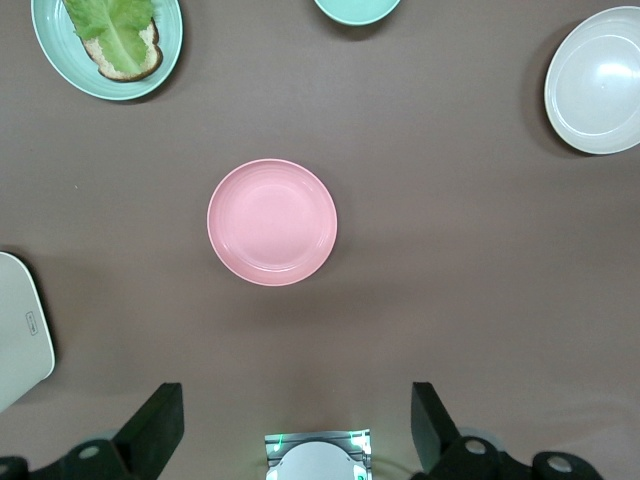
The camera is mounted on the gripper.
The distance from the camera to the pink plate is sixty-one centimetres.
Edge to edge, the pink plate spans twenty centimetres.
